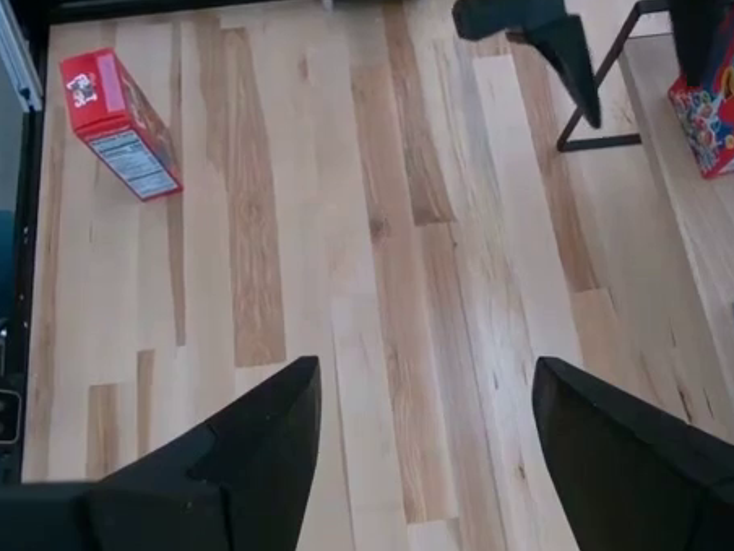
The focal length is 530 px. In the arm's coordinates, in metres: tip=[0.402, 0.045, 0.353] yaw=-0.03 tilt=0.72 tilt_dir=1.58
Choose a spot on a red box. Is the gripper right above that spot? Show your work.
Red box: pixel (117, 124)
Going straight down, the gripper lands at: (406, 460)
Error right in the image ~ -0.223 m
Error up in the image ~ 0.243 m
Image right, in the arm's axes = (cos(yaw), sin(yaw)) = (cos(-0.03), sin(-0.03)) = (1.000, -0.030)
Image up, in the arm's axes = (-sin(yaw), cos(yaw)) = (0.030, 1.000)
Move = error right * image right + error up * image up = -0.223 * (1.000, -0.030) + 0.243 * (0.030, 1.000) = (-0.216, 0.250) m
Goal = tip + move = (0.402, 0.045) + (-0.216, 0.250) = (0.186, 0.295) m
Length of the move = sqrt((-0.216)**2 + 0.250**2) = 0.330 m
Lined up (within 0.02 m)? 0.330 >= 0.02, so no
